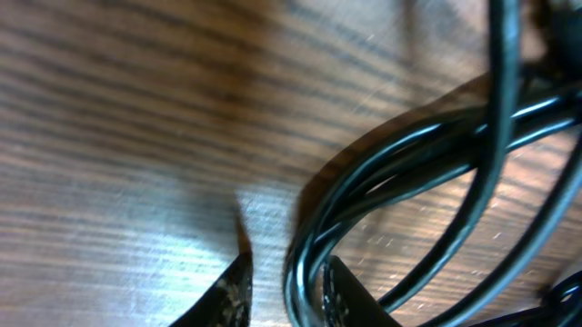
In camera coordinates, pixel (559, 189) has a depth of 9.8 centimetres.
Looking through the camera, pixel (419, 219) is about 9.7 centimetres away.
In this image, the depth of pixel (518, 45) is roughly 6.8 centimetres.
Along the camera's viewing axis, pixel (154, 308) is 10.0 centimetres out.
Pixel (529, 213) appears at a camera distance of 10.4 centimetres.
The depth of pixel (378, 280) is 11.0 centimetres.
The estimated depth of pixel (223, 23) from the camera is 5.9 centimetres.
